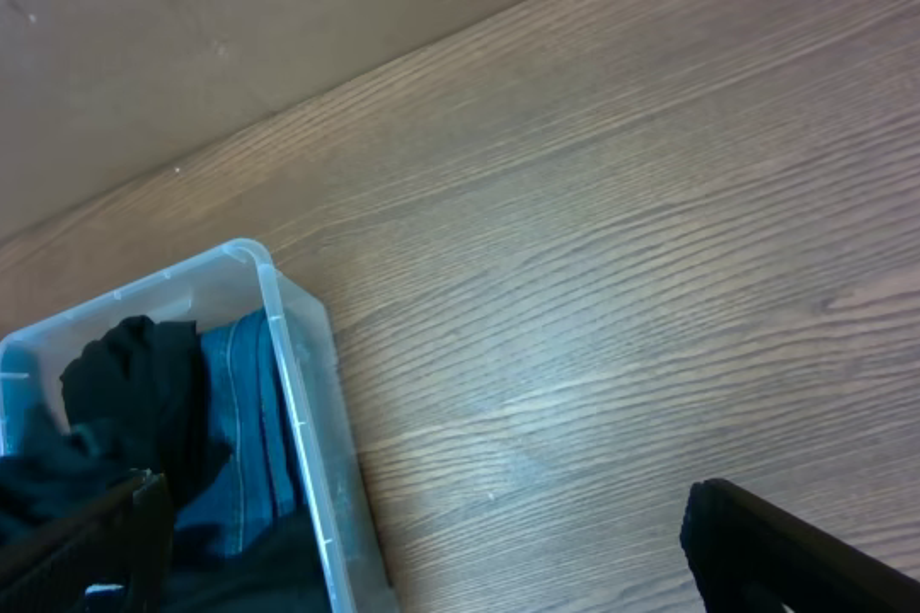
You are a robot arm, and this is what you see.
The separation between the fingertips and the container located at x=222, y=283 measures sixteen inches.
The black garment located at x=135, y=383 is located seventeen inches from the end effector's fingertips.
